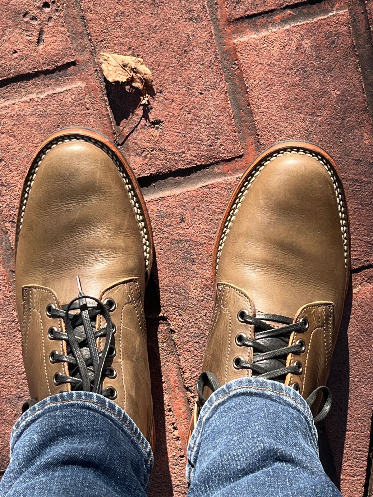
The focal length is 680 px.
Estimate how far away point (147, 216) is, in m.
0.556
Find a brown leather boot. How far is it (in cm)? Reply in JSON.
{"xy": [105, 262], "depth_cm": 54.1}
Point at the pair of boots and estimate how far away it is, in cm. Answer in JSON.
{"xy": [117, 265], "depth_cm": 54.0}
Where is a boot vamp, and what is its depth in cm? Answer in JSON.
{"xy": [287, 239], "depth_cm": 54.3}
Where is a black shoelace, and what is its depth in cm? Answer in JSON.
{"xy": [83, 344], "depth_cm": 51.7}
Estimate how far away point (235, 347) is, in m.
0.517
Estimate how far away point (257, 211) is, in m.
0.544
